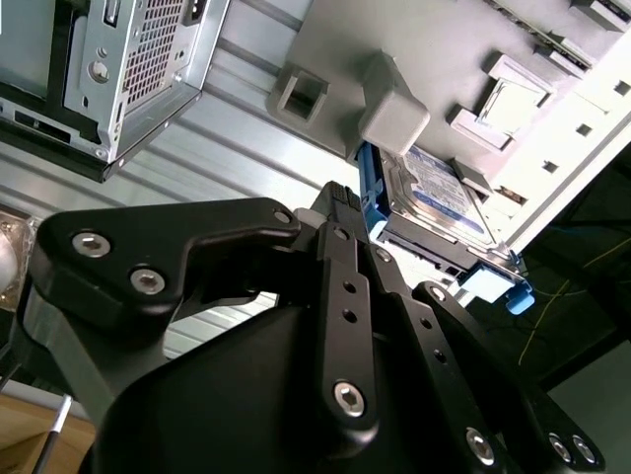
[request] depth check: the grey holder block at 394,109 beyond the disk at 441,194?
[reply] No.
[request] Estimate how far from the lens the spot at 405,136 is.
[reply] Approximately 8.1 in.
[request] What's nearer the camera in this picture, the spot at 573,291 or the spot at 512,221?
[reply] The spot at 512,221.
[request] If I'm looking through this camera, how far away is the spot at 332,385?
[reply] Approximately 2.6 in.
[request] Is it the spot at 172,366 or the spot at 555,71 that's farther from the camera?
[reply] The spot at 555,71.
[request] Kindly provide the distance between the grey holder block at 394,109 and the disk at 441,194.
[reply] Approximately 3.9 in.
[request] the camera and the spot at 235,45 less than 7 in apart?
[reply] No.
[request] I'd like to know the distance between the spot at 555,71 and the spot at 405,136.
[reply] Approximately 7.6 in.
